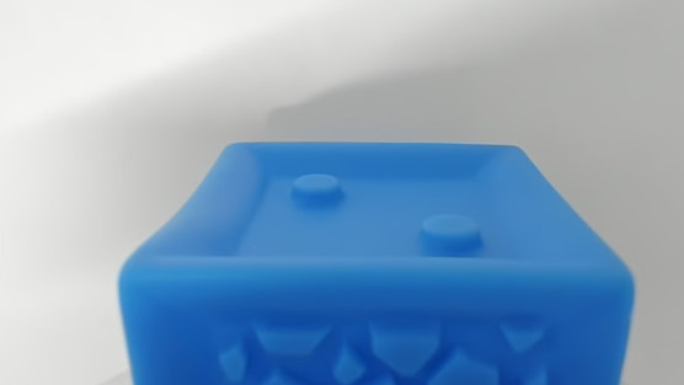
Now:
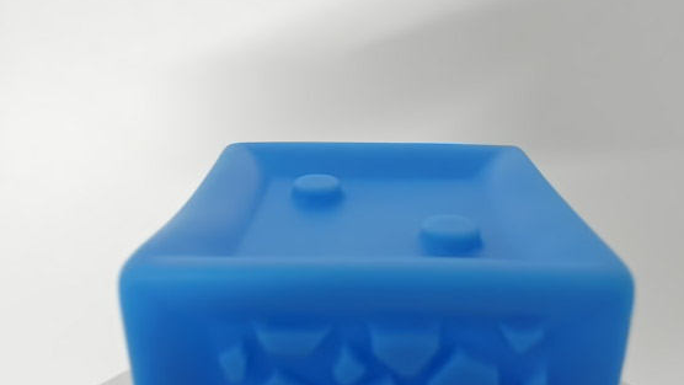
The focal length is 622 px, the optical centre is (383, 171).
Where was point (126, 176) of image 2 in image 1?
out of view
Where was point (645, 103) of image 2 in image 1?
out of view
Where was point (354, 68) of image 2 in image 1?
[339, 100]
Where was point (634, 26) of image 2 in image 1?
out of view
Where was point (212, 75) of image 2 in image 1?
[117, 111]
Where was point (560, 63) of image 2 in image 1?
[657, 92]
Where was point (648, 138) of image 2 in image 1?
out of view
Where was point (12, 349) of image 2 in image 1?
out of view
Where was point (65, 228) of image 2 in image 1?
out of view
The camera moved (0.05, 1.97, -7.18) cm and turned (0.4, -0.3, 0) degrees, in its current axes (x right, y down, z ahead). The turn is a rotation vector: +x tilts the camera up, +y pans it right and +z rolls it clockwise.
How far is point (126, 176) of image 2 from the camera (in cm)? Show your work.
Match in image 1: out of view, so can't triangulate
Estimated depth ≈ 21.5 cm
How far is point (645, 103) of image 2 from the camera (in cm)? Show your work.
Match in image 1: out of view, so can't triangulate
Estimated depth ≈ 20.8 cm
